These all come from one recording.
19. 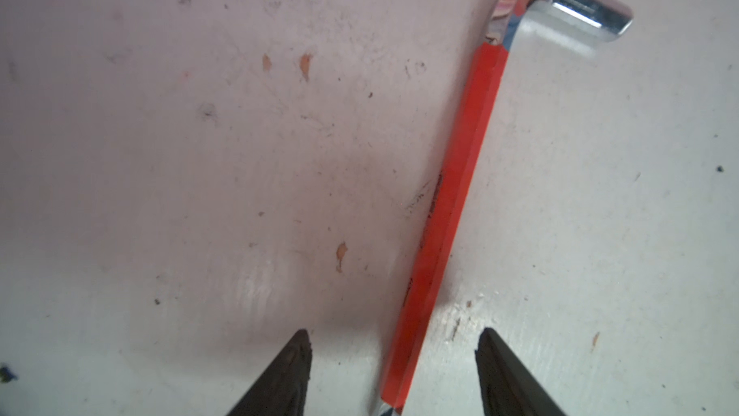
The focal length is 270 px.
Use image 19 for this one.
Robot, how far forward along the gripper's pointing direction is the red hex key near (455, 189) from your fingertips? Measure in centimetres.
approximately 2.3 cm
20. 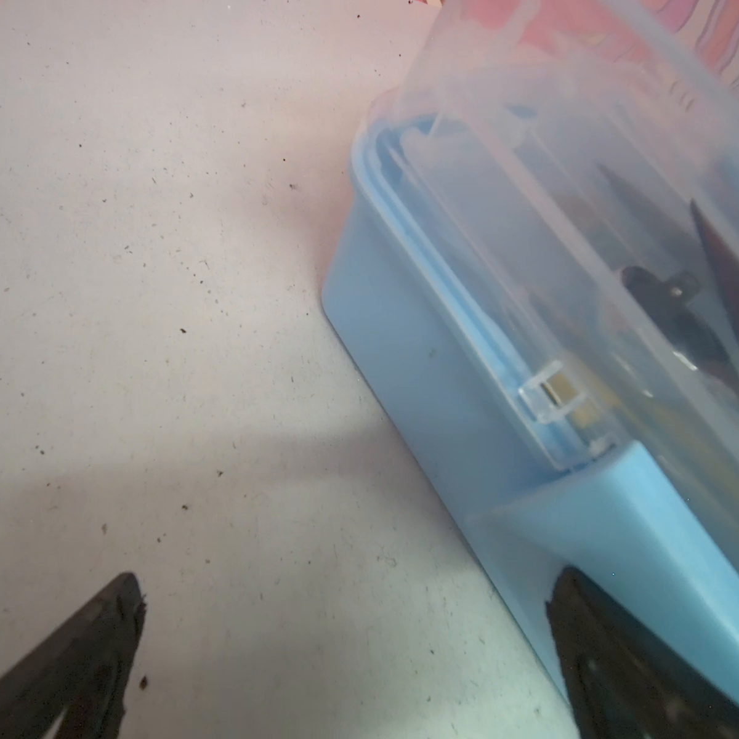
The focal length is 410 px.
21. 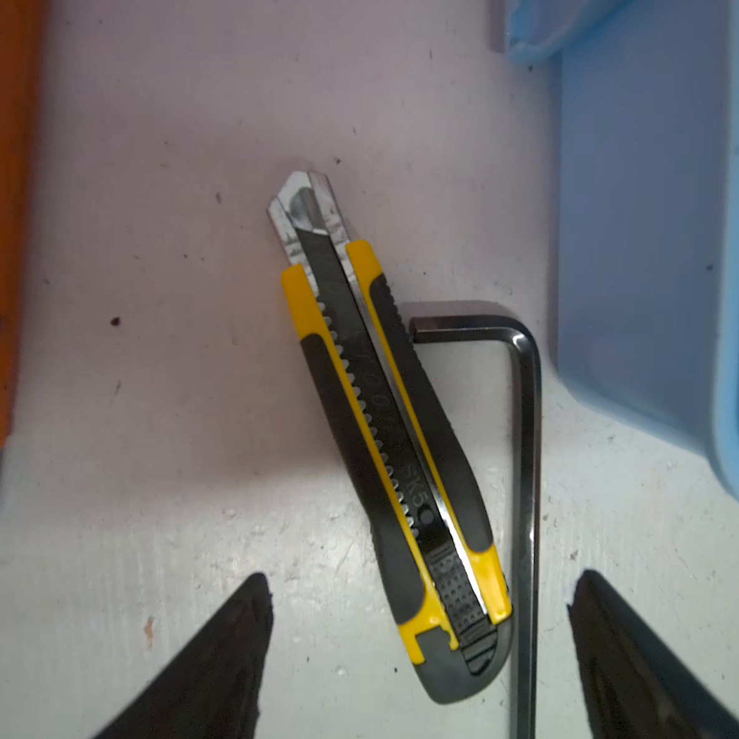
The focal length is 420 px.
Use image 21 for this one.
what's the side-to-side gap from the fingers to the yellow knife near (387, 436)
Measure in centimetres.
left: 0.8 cm
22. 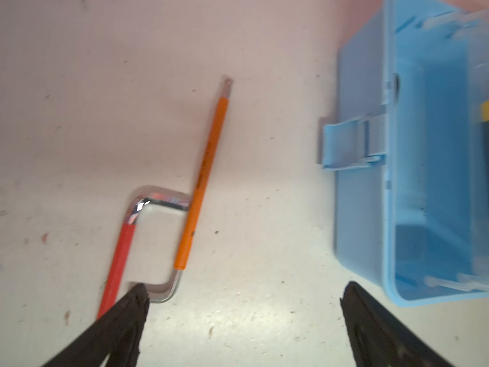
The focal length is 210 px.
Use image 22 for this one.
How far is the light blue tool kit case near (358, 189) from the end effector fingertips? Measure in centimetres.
approximately 16.3 cm
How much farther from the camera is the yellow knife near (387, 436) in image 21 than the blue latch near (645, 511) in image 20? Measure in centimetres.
5.0 cm
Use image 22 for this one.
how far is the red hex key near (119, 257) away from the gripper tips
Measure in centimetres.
approximately 13.2 cm
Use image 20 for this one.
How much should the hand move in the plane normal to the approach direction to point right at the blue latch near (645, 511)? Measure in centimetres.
right: 5.9 cm and up: 2.8 cm
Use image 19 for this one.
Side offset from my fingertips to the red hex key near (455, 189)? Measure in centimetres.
right: 2.3 cm
